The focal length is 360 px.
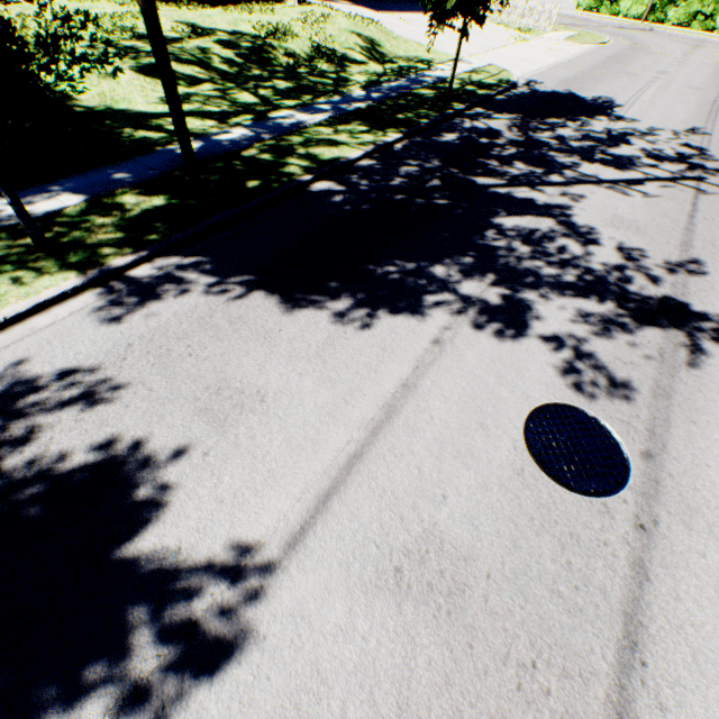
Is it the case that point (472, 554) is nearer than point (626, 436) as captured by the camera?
Yes

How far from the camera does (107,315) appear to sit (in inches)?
190

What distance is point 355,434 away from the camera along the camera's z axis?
155 inches

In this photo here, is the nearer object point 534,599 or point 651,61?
point 534,599

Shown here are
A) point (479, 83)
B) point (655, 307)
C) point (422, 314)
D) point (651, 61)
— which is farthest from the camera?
point (651, 61)

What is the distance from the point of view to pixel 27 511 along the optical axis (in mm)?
3219

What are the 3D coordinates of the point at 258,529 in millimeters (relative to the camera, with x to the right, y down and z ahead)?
(-912, 1543, 3260)

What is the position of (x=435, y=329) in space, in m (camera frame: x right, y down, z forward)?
(1.07, -0.42, 5.07)

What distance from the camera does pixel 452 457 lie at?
3.84m

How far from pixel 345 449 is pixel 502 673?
2179 mm

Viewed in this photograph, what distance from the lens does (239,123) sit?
30.6 feet

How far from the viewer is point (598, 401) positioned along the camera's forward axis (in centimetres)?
446

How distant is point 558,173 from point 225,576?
1067cm

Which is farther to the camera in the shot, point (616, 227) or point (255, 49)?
point (255, 49)

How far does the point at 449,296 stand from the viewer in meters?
5.57

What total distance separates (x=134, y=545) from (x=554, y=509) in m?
3.91

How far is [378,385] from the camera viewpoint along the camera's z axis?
438 centimetres

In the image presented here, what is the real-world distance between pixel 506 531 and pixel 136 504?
11.3 feet

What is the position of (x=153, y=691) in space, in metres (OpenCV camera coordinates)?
(-1.46, 2.34, 2.54)

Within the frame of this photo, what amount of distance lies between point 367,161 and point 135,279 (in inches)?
237

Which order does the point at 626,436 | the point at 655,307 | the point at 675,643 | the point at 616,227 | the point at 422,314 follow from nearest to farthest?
the point at 675,643 → the point at 626,436 → the point at 422,314 → the point at 655,307 → the point at 616,227

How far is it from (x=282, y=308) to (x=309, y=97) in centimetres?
989

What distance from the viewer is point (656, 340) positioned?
17.2ft
